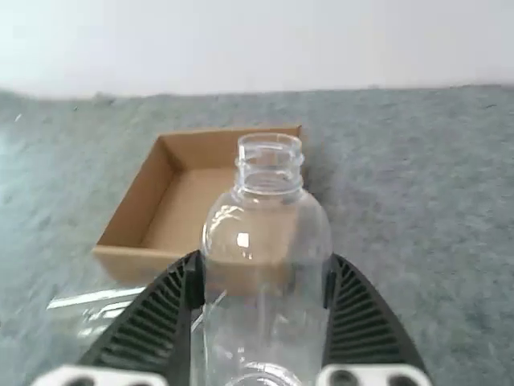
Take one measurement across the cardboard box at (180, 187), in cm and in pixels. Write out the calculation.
Real size: about 17.9 cm
Endpoints: (107, 270), (235, 128)
Size in the image = sqrt((235 - 107)^2 + (270 - 128)^2) = 191 px
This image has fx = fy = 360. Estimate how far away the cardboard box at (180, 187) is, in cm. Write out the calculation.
Distance from the camera = focal length * real size / size in the image = 360 * 17.9 / 191 = 33.7 cm
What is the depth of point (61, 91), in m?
0.595
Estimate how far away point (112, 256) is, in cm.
28.5
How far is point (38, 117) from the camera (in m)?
0.575
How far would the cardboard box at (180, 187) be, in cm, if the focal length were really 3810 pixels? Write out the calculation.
Distance from the camera = focal length * real size / size in the image = 3810 * 17.9 / 191 = 357.1 cm
